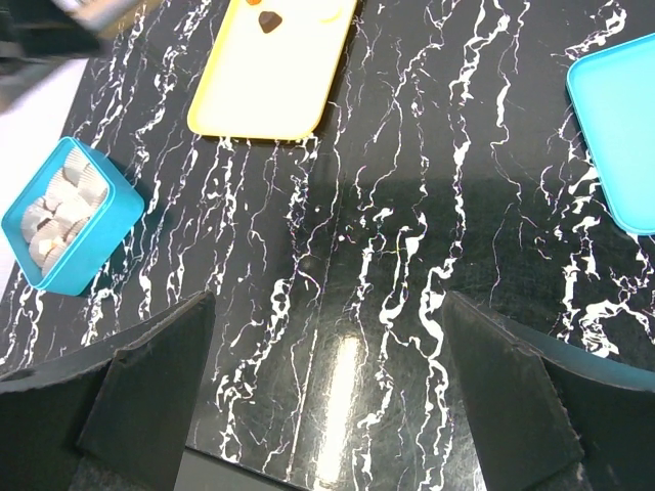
Please report the distance between the lens and the tray at x=610, y=82. [millimeters] Return JSON.

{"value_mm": 378}

Compared with the jaws, is the tray at x=610, y=82 on the left or the right? Return JSON.

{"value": "right"}

